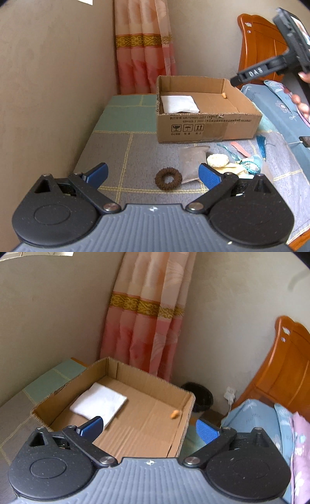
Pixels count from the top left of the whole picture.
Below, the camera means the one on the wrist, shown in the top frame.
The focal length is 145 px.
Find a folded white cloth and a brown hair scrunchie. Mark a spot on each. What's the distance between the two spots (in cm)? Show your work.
Folded white cloth: pixel (179, 104), depth ≈ 39.6 cm
Brown hair scrunchie: pixel (168, 178), depth ≈ 25.2 cm
Difference in the image plane ≈ 16.8 cm
Depth difference = 39.6 - 25.2 = 14.4 cm
Distance = √(difference in the image plane² + depth difference²) = √(16.8² + 14.4²) = 22.1 cm
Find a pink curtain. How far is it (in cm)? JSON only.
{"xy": [143, 58], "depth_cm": 66.7}
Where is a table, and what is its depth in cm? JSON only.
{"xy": [135, 151], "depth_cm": 30.6}
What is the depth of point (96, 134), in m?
0.352
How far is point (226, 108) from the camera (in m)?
0.397
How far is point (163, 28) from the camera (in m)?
0.605
